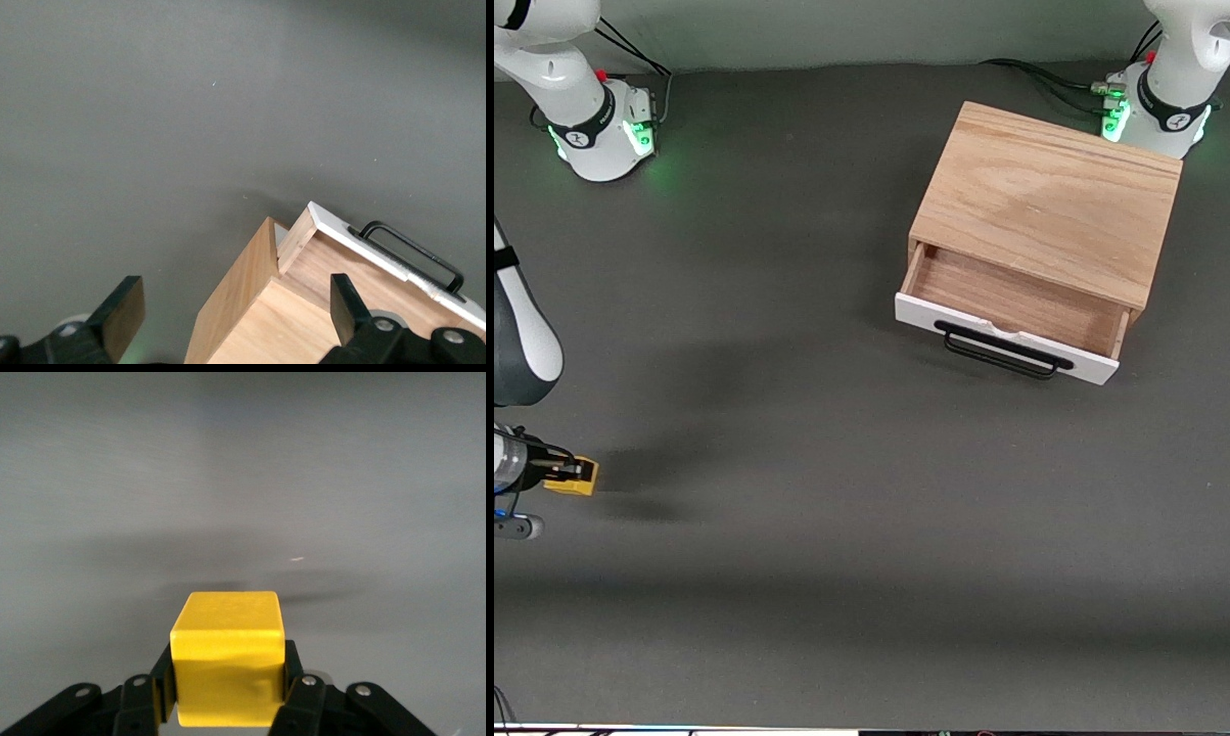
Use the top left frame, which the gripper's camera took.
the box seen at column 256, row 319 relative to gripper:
right by 7mm, then down by 142mm, then forward by 229mm
